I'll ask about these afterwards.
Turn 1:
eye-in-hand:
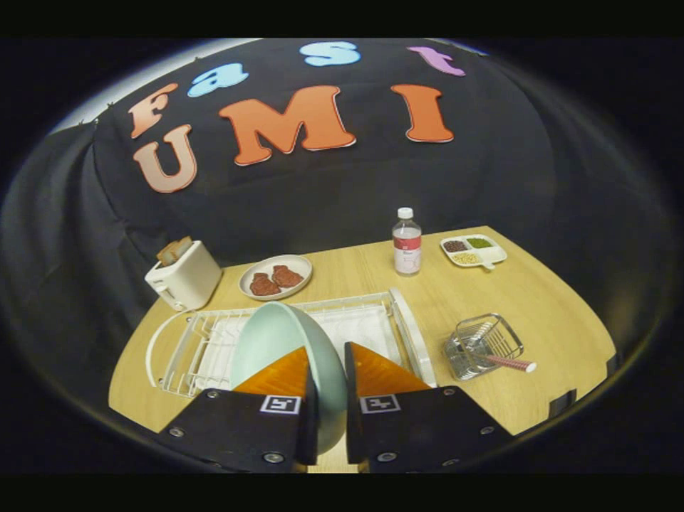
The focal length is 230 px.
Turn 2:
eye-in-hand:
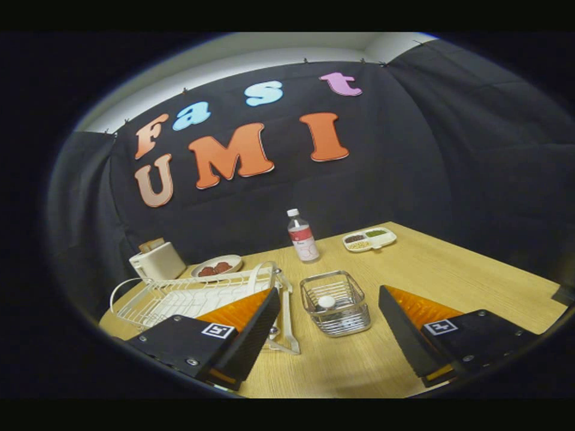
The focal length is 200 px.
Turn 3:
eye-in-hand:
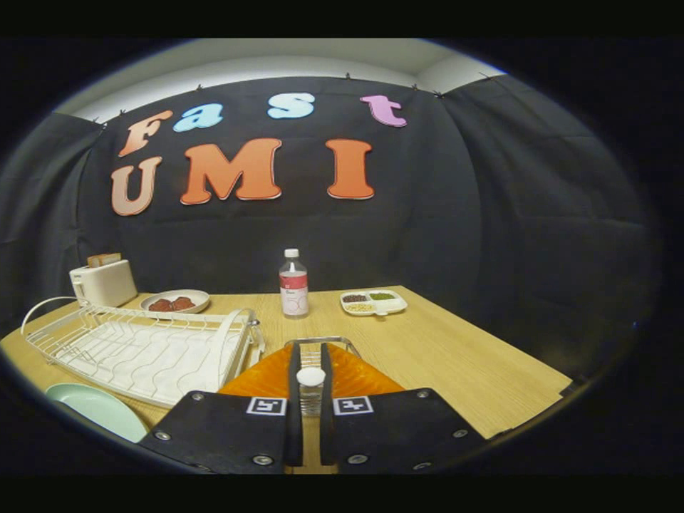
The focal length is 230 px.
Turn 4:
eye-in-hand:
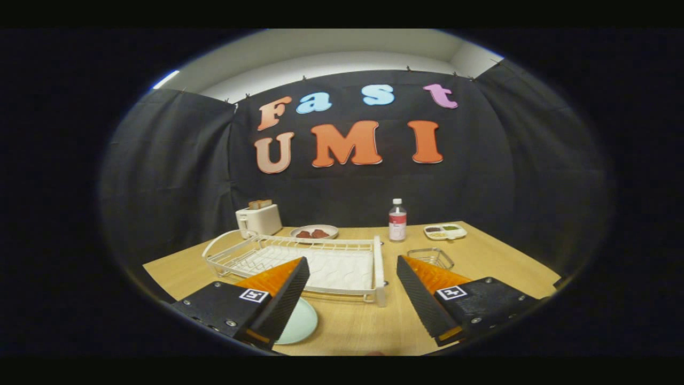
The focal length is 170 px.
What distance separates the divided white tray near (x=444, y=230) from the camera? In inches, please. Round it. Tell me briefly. 23 in, roughly.
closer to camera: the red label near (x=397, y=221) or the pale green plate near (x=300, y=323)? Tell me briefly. the pale green plate
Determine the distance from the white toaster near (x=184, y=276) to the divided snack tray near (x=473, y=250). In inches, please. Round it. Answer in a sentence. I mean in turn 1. I get 28 in.
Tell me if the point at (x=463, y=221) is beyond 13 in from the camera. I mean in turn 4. Yes
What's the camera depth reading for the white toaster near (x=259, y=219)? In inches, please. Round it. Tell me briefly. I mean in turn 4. About 25 in.
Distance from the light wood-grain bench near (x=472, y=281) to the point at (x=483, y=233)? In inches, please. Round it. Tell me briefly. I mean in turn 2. Approximately 23 in.
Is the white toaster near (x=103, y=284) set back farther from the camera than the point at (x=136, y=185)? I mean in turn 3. No
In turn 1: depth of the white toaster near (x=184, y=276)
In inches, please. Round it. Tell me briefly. 18 in or so.
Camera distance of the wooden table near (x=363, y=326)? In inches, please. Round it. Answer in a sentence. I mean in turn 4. It's about 8 in away.
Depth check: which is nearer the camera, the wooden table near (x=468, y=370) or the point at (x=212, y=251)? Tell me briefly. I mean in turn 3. The wooden table near (x=468, y=370).
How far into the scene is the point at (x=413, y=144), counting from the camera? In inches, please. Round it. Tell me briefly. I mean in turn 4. Maybe 29 in.
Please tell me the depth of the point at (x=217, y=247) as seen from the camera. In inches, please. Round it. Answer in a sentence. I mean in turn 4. I'd say 20 in.
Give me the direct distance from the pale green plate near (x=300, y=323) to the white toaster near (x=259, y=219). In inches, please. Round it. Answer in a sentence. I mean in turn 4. It's about 21 in.
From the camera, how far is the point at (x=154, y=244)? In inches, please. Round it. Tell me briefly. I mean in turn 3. Roughly 24 in from the viewpoint.
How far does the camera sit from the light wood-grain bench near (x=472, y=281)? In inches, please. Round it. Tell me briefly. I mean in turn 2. 8 in.
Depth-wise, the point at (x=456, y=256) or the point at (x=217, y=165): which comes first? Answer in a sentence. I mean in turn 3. It looks like the point at (x=217, y=165) is nearer.
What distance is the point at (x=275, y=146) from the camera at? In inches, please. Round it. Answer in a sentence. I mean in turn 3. Its depth is about 26 in.
